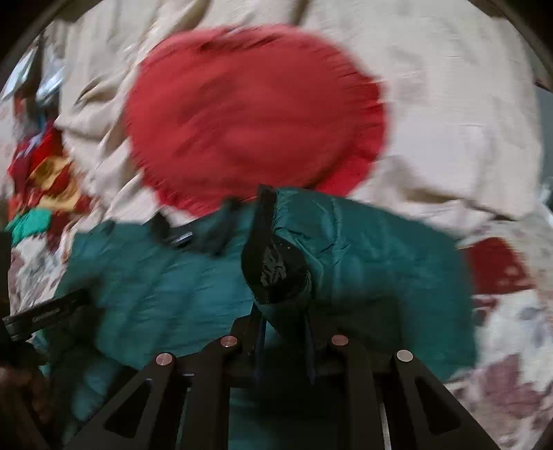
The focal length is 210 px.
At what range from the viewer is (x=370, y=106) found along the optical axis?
24.0cm

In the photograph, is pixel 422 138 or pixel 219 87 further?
pixel 422 138

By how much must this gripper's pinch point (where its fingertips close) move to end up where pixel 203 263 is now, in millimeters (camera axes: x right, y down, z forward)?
(-86, -16, 99)

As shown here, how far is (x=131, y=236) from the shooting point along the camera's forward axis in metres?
0.286

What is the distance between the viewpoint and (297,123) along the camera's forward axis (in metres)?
0.239

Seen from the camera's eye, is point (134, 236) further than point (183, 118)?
Yes

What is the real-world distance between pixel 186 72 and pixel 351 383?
0.344m

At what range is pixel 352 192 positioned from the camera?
0.308 meters

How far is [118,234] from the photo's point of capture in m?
0.286

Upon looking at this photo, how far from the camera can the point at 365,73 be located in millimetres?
209

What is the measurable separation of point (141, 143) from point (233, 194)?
0.587 ft

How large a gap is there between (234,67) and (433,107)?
0.345 metres

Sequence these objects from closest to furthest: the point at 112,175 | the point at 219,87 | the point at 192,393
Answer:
the point at 192,393, the point at 219,87, the point at 112,175

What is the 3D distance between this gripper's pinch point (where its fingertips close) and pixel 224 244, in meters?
0.153

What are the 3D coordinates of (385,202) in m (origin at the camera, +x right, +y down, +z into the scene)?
(0.172, -0.069, 0.308)

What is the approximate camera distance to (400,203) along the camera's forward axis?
0.307 meters

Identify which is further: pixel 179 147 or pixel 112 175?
pixel 112 175

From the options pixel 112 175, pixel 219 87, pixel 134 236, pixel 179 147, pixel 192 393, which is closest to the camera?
pixel 192 393

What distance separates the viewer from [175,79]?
203mm

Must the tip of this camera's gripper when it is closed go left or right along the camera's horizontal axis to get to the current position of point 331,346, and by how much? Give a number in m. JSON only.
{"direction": "right", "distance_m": 0.018}

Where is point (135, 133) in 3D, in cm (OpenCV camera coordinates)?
(-23.0, -17.9, 25.1)

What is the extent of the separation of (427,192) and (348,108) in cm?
17.0

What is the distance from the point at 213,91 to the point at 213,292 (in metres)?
0.244

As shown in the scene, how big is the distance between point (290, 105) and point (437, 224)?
10.24 inches

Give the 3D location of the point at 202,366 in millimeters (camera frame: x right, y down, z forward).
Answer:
(-26, 41, 60)

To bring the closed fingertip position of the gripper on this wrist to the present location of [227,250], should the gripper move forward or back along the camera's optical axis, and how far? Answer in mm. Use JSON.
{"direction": "forward", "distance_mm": 120}

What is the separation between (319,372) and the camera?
62mm
